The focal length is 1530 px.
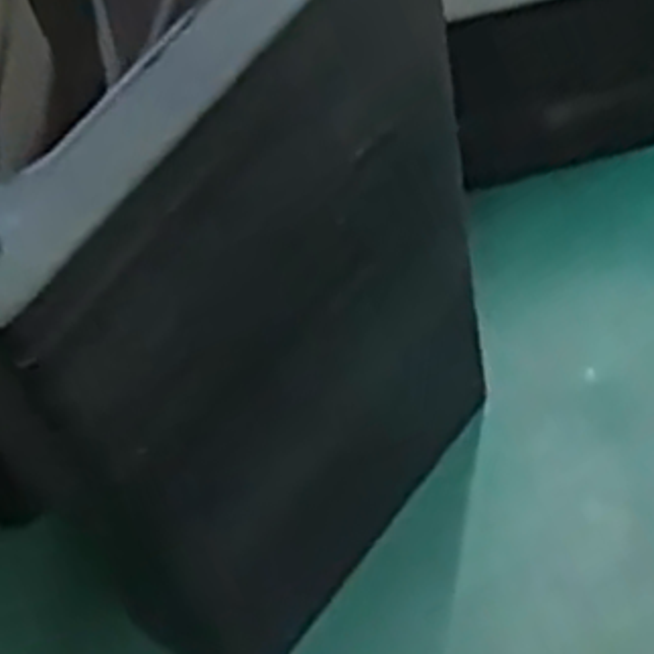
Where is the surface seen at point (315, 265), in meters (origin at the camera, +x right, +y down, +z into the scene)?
(-0.002, -0.012, 0.304)

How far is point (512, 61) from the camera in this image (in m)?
0.424

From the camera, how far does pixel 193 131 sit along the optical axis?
0.246m

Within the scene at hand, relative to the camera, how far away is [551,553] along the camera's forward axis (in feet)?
1.351

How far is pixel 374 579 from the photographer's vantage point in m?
0.418

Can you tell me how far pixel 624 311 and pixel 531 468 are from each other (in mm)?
61

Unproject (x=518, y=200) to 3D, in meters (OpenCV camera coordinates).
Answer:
(0.060, -0.040, 0.472)

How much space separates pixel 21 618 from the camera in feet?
1.407

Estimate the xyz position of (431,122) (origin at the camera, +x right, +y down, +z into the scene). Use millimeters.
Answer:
(22, -43, 320)

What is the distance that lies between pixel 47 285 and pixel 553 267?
253mm

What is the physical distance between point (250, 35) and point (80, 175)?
3.6 cm

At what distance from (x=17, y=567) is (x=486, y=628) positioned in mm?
133

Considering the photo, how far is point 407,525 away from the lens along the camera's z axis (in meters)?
0.426

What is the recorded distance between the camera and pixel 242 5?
253 millimetres

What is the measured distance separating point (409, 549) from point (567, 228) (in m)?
0.116

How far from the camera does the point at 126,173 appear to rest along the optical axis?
0.241m

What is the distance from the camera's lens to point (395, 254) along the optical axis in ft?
1.116
